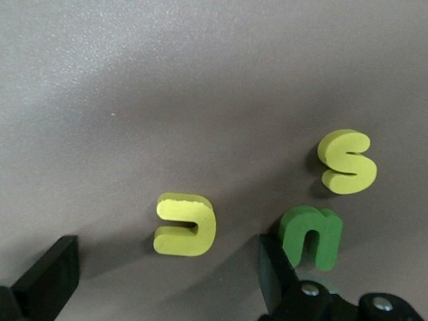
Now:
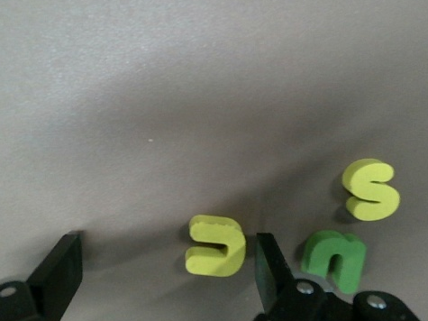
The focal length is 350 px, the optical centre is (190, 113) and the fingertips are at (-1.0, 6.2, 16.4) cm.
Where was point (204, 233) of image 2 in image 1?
[171, 210]
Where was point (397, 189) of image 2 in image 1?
[374, 160]
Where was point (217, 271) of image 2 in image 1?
[187, 251]
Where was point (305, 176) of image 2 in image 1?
[281, 151]
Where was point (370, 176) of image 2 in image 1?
[346, 147]
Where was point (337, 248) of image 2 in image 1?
[313, 224]
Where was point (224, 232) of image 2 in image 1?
[193, 209]
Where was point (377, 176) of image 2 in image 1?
[354, 146]
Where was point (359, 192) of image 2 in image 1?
[335, 164]
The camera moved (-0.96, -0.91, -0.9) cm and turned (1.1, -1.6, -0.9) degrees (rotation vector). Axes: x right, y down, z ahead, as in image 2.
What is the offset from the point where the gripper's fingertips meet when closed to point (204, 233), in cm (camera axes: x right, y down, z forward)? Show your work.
In image 1: (171, 210)
Lens distortion: small
With the camera's turn undone = (171, 210) rotated by (-1.1, 1.6, 0.9) degrees = (179, 217)
Parallax in x = 179 - 204 = -25 px
Pixels from centre = 179 - 190 = -11 px
Depth = (focal length * move right - pixels from centre * move ahead) / parallax = (350 * (-0.96) - (-11) * (-0.9)) / (-25) = (-336 - 9.9) / (-25) = -345.9 / (-25) = 13.8 cm
Right of the camera = (x - centre x) * depth / focal length = (204 - 190) * 13.8 / 350 = 0.6 cm
Down from the camera = (y - centre y) * depth / focal length = (233 - 113) * 13.8 / 350 = 4.7 cm
Offset = (right, down, depth) - fingertips = (0.6, 4.7, 13.8) - (-1.0, 6.2, 16.4) = (1.6, -1.5, -2.6) cm
Would closing now pinch that exact spot? maybe
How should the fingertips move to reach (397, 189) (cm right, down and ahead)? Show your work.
In image 1: (374, 160)
Lens distortion: small
With the camera's turn undone = (374, 160) rotated by (-1.1, 1.6, 0.9) degrees = (386, 171)
Parallax in y = 171 - 189 = -18 px
Pixels from centre = 171 - 113 = 58 px
Depth = (focal length * move down - pixels from centre * move ahead) / parallax = (350 * (-0.91) - 58 * (-0.9)) / (-18) = (-318.5 - (-52.2)) / (-18) = -266.3 / (-18) = 14.8 cm
Right of the camera ~ 8.9 cm
Down from the camera ~ 3.3 cm
Offset = (right, down, depth) - fingertips = (8.9, 3.3, 14.8) - (-1.0, 6.2, 16.4) = (9.9, -2.9, -1.6) cm
Would closing now pinch that exact spot? no
